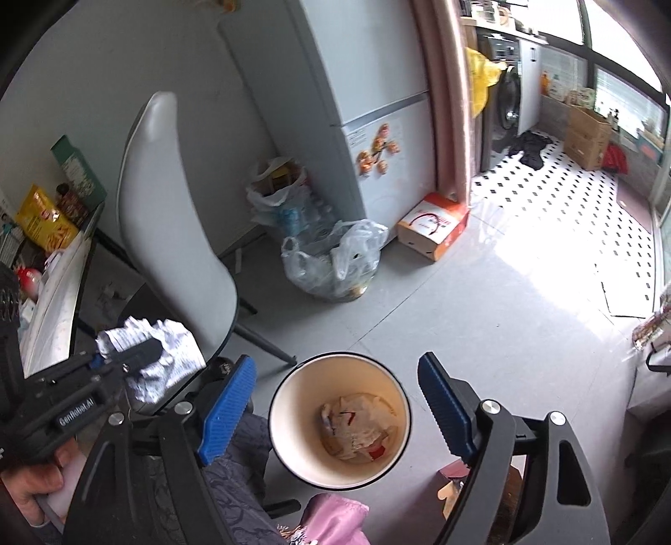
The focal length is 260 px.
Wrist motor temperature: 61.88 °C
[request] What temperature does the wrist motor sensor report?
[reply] The wrist motor sensor reports 61.88 °C.
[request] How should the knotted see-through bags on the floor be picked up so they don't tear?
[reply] Gently, by the gathered top
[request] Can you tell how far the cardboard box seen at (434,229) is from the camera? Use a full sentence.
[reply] From where the picture was taken, the cardboard box seen at (434,229) is about 93.3cm away.
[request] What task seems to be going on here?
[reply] Throwing away rubbish
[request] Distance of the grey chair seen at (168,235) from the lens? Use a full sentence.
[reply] Measured from the camera, the grey chair seen at (168,235) is 36.0cm away.
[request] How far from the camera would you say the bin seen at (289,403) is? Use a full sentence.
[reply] The estimated depth of the bin seen at (289,403) from the camera is 45.1cm.
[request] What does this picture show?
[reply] A gripper with blue-padded jaws is held over a round container in a room with a grey chair, a fridge, plastic bags and a tiled area by the windows.
